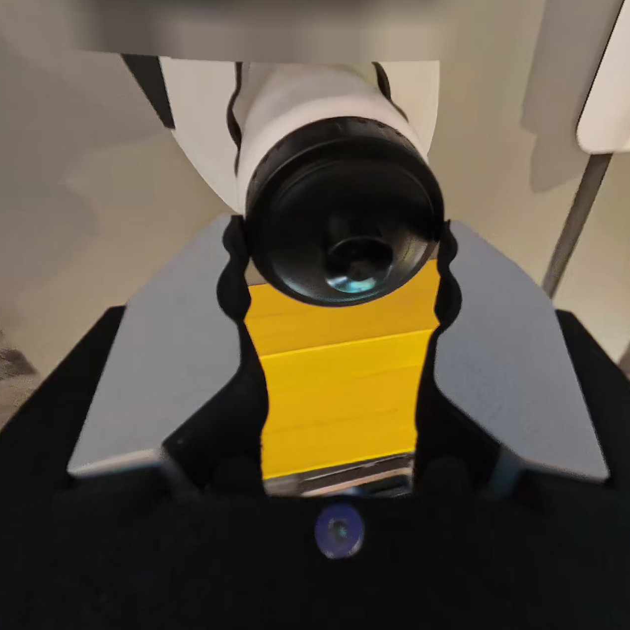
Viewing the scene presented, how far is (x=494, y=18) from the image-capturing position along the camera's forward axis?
24.8 centimetres

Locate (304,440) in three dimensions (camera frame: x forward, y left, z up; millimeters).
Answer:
(500, 7, -140)

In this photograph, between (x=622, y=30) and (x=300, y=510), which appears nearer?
(x=300, y=510)

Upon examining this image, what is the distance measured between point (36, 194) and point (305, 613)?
1.211ft

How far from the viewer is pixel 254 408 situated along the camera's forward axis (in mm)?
78

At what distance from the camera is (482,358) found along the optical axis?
7.7 centimetres

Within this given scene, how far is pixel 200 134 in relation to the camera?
0.517 feet

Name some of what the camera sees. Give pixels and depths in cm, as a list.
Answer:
- black ribbed screw lid [344, 204]: 11.4 cm

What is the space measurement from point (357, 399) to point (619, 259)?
0.36m

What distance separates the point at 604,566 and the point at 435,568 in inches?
0.84

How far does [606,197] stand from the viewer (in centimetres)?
37.2

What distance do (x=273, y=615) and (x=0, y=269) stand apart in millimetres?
423

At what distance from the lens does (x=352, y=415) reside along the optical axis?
0.51 m

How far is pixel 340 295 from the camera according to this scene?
5.56 inches

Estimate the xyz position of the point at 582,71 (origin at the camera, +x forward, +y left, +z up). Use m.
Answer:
(0.279, -0.218, 0.197)

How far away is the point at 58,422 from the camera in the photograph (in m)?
0.07
